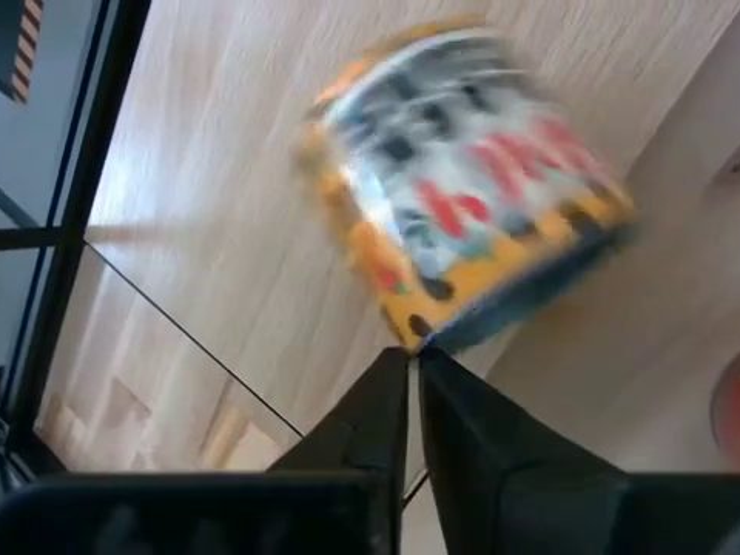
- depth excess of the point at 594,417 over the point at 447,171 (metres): 0.093
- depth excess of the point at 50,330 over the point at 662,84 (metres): 0.210
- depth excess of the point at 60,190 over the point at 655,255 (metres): 0.128
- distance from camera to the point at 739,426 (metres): 0.174
